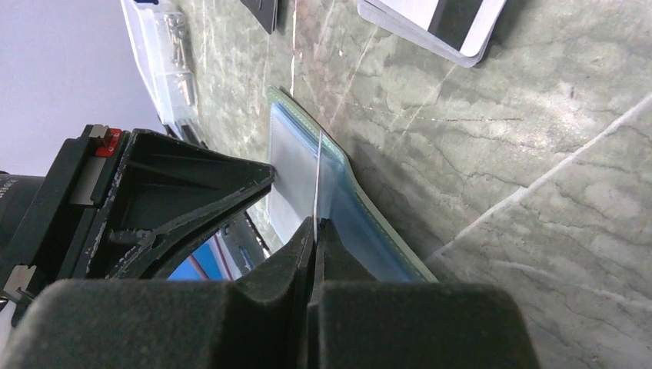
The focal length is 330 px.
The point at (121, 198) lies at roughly 16.3 centimeters from the camera.
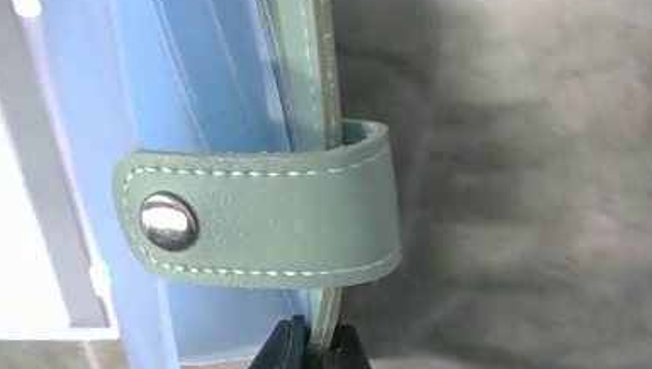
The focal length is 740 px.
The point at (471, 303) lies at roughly 14.2 centimeters from the camera.
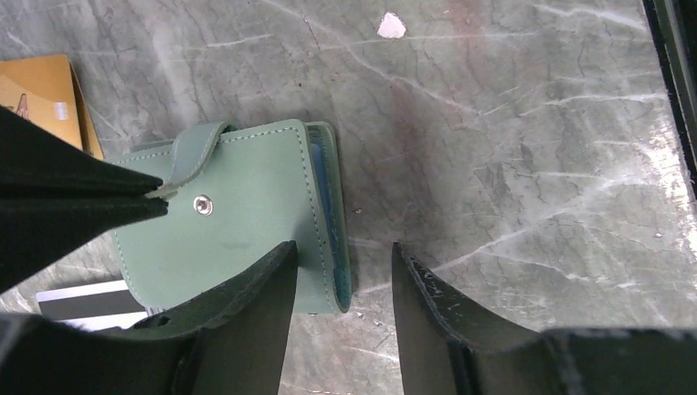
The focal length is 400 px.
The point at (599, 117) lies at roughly 12.2 centimeters from the camera.
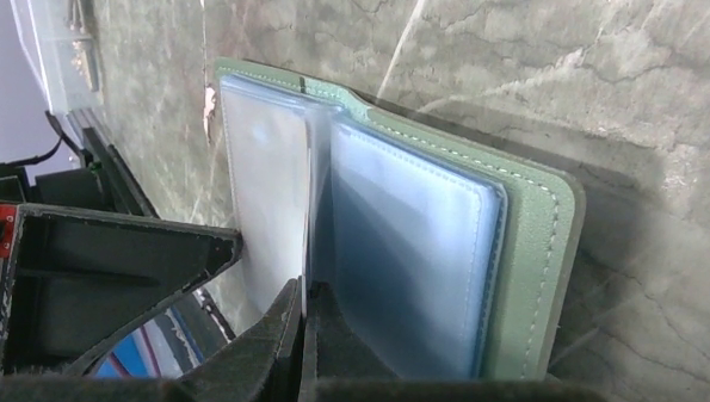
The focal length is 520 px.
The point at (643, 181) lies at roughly 8.6 centimeters from the camera.
